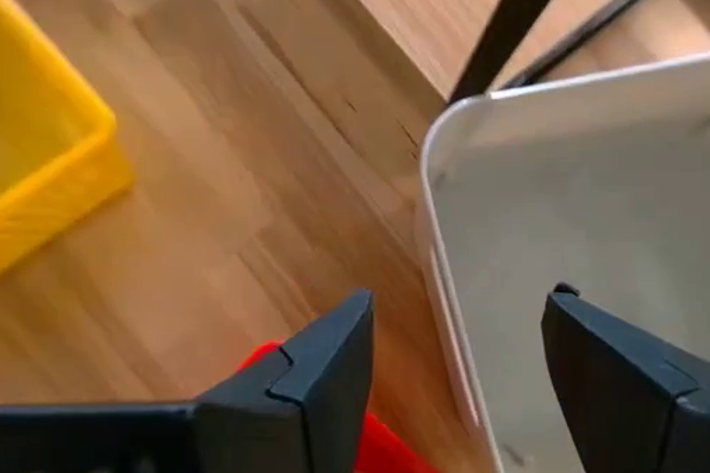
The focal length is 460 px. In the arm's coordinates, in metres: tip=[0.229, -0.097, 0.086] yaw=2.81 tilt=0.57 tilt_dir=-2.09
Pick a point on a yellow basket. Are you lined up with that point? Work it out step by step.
Yellow basket: pixel (72, 164)
Going straight down, the gripper lands at: (415, 315)
Offset right in the picture ≈ -0.117 m
Offset up in the picture ≈ 0.044 m
Picture right, in the arm's axes = (cos(yaw), sin(yaw)) = (cos(2.81), sin(2.81)) = (-0.946, 0.326)
Picture up, in the arm's axes = (-sin(yaw), cos(yaw)) = (-0.326, -0.946)
Move = offset right × picture right + offset up × picture up = -0.117 × (-0.946, 0.326) + 0.044 × (-0.326, -0.946) = (0.096, -0.080) m
Goal = tip + move = (0.229, -0.097) + (0.096, -0.080) = (0.325, -0.177) m
Distance to move = √(0.096² + (-0.080)²) = 0.125 m
Lined up (within 0.02 m)? 0.125 ≥ 0.02, so no
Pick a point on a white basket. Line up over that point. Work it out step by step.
White basket: pixel (644, 184)
Going straight down, the gripper lands at: (415, 315)
Offset right in the picture ≈ 0.121 m
Offset up in the picture ≈ 0.068 m
Picture right, in the arm's axes = (cos(yaw), sin(yaw)) = (cos(2.81), sin(2.81)) = (-0.946, 0.326)
Picture up, in the arm's axes = (-sin(yaw), cos(yaw)) = (-0.326, -0.946)
Move = offset right × picture right + offset up × picture up = 0.121 × (-0.946, 0.326) + 0.068 × (-0.326, -0.946) = (-0.137, -0.025) m
Goal = tip + move = (0.229, -0.097) + (-0.137, -0.025) = (0.092, -0.122) m
Distance to move = √((-0.137)² + (-0.025)²) = 0.139 m
Lined up before the move (within 0.02 m)? 0.139 ≥ 0.02, so no
